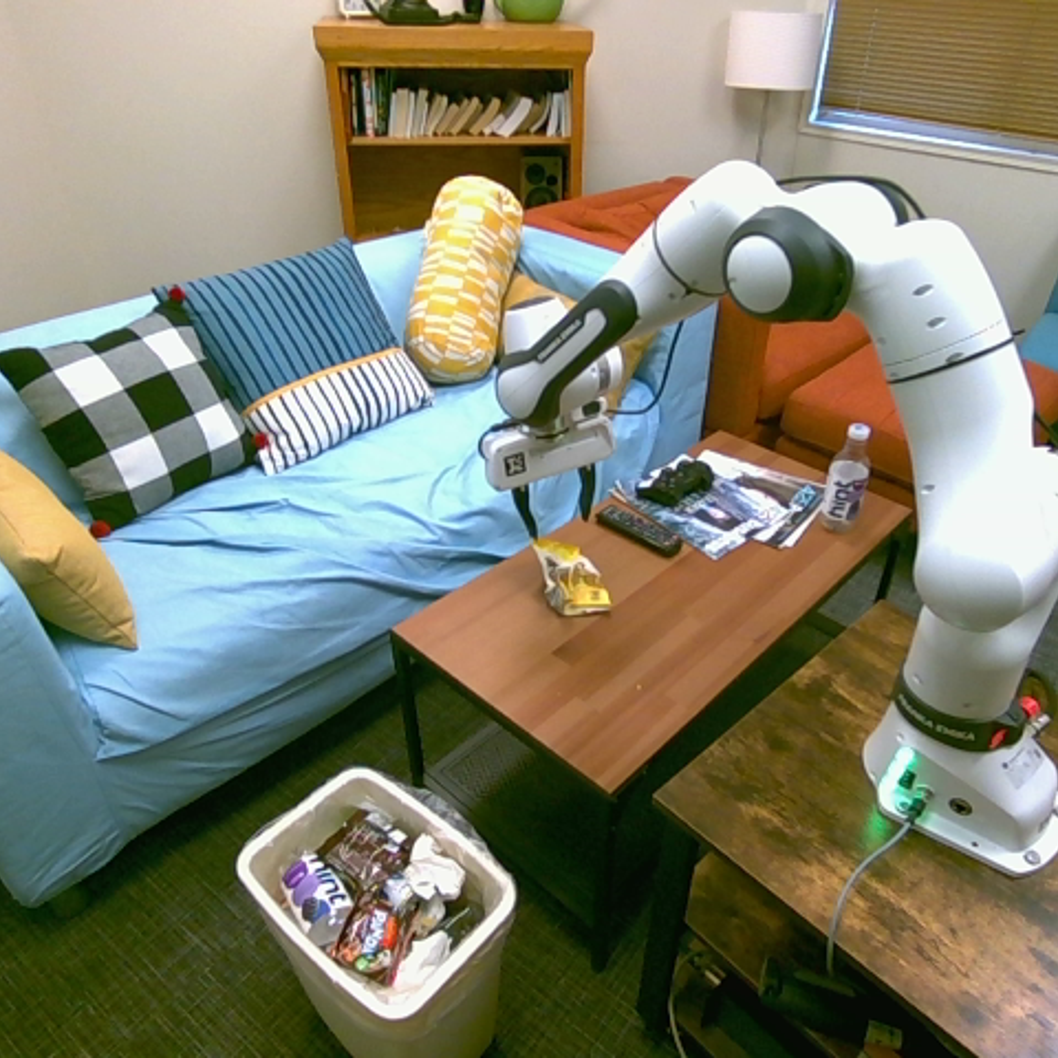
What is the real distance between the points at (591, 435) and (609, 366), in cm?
17.8
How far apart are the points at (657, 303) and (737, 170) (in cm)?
15.4
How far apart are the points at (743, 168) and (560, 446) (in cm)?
50.9
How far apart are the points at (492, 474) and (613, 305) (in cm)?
36.9
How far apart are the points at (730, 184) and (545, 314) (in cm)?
35.6
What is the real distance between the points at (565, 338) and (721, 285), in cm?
18.5
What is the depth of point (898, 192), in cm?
82.4
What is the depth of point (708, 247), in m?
0.871
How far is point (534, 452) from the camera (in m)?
1.251
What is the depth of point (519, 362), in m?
1.053
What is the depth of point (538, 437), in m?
1.236
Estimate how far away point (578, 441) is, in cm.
127.2
